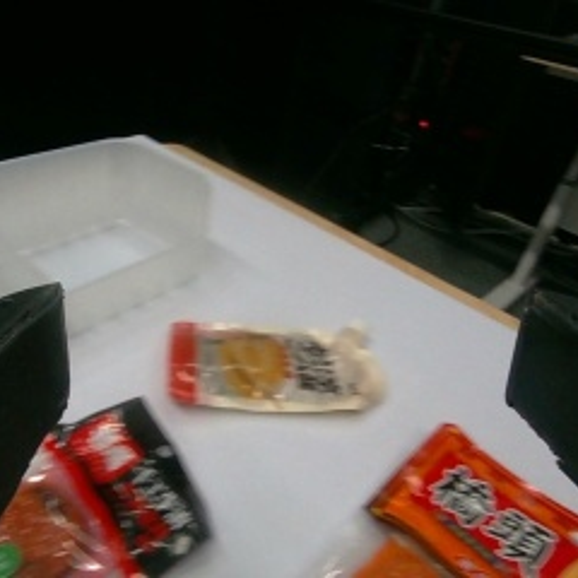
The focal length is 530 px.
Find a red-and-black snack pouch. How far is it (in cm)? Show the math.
Pixel: (116, 441)
Edge pixels: (107, 504), (180, 457)
Apparent size = sqrt((180 - 107)**2 + (504 - 457)**2) = 87 px
Physical size ~ 5.0 cm
Depth = focal length * physical size / apparent size = 530 * 5.0 / 87 = 30.5 cm
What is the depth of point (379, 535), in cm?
30.7
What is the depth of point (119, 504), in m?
0.29
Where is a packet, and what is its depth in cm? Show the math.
Pixel: (244, 367)
Edge pixels: (169, 367), (376, 367)
Apparent size = 376 - 169 = 207 px
Physical size ~ 16.0 cm
Depth = focal length * physical size / apparent size = 530 * 16.0 / 207 = 41.0 cm
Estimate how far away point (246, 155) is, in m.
1.79
